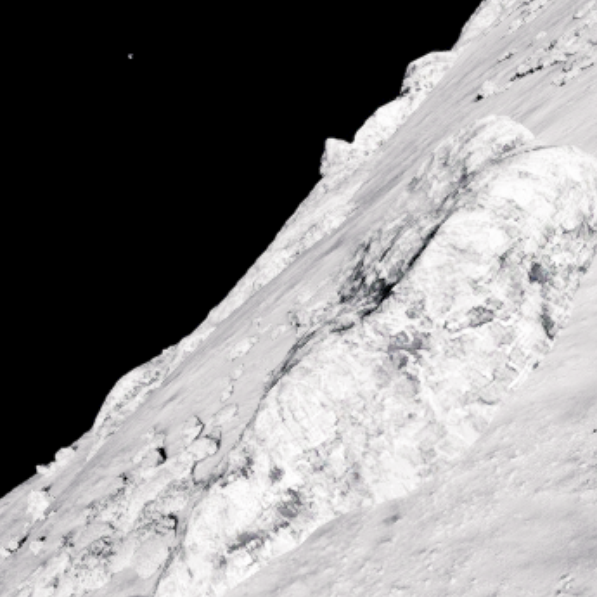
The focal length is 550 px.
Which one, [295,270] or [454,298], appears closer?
[454,298]

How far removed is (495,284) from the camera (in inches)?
383

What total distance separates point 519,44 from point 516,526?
26.6 metres

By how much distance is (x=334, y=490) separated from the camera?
9259mm

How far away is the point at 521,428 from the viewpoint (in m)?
8.64

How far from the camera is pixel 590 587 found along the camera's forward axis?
5.92 metres

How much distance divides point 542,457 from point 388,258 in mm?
5146

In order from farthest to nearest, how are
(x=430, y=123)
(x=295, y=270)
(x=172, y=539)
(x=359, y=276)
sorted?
(x=430, y=123) > (x=295, y=270) > (x=359, y=276) > (x=172, y=539)

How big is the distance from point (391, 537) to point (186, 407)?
35.5 feet

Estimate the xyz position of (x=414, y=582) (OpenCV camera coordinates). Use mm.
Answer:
(1507, 3778, 7207)

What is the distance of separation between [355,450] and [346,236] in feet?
41.6

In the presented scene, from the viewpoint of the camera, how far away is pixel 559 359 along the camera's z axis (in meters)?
9.54

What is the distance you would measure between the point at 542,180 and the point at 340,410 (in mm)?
5047

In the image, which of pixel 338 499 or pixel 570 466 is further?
pixel 338 499

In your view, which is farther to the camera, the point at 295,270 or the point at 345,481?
the point at 295,270

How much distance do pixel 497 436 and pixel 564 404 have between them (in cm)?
102

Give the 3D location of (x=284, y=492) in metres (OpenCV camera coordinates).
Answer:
(-0.27, 3.46, 9.50)

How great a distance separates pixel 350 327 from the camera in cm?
1060

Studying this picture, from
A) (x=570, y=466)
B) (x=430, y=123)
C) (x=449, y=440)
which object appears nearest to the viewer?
(x=570, y=466)

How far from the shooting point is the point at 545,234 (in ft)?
33.6

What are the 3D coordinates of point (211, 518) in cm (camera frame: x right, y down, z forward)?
(-160, 407, 966)

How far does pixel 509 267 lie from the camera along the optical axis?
990cm

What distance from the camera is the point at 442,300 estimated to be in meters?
9.81
